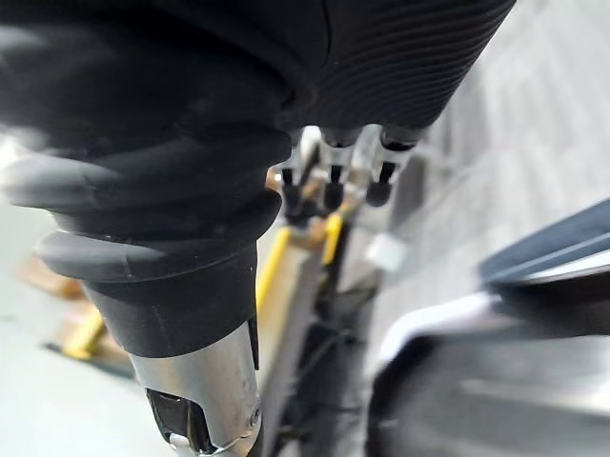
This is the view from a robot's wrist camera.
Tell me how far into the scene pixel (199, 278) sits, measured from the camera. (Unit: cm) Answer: 6.8
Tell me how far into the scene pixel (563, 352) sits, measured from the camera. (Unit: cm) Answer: 16.9
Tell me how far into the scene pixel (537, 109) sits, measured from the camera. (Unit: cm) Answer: 87.2
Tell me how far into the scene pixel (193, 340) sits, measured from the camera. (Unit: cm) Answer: 7.5
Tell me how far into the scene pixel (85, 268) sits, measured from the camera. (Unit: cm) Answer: 5.6
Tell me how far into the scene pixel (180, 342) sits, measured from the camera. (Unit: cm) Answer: 7.4
